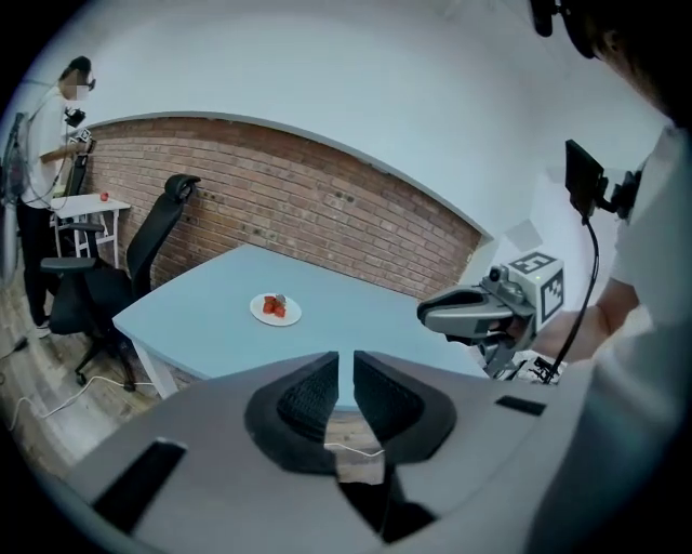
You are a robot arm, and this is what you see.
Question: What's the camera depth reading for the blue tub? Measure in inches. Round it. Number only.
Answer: no blue tub in view

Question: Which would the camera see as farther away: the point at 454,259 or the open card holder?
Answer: open card holder not found

Question: Taking depth into account, what's the distance between the plate seen at 292,312 and the point at 426,168? Measure in inches. Round it. Number only.
Answer: 37

